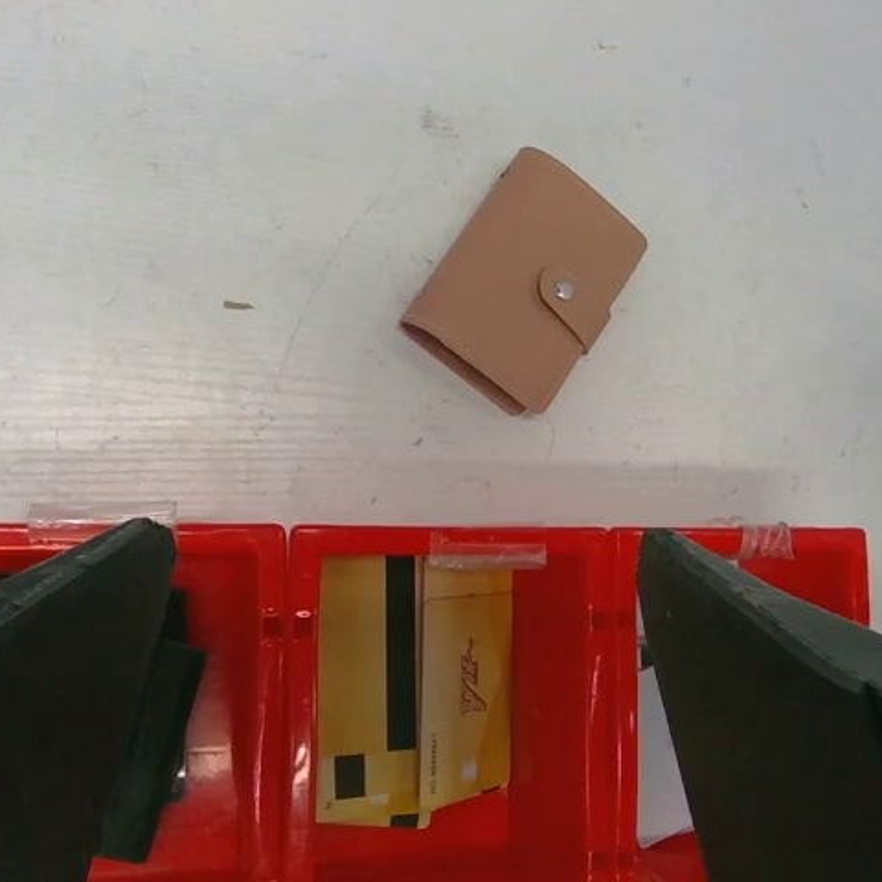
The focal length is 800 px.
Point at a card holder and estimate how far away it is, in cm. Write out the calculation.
Pixel: (509, 307)
Edge pixels: (459, 234), (600, 334)
Span in pixels = √((600 - 459)² + (334 - 234)²) = 173 px
Real span ≈ 8.0 cm
Depth = focal length · real span / span in pixels = 800 · 8.0 / 173 = 37.0 cm
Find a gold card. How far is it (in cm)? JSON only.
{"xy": [467, 610], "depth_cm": 35.0}
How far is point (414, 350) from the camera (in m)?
0.370
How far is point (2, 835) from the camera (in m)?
0.093
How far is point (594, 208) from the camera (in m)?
0.374
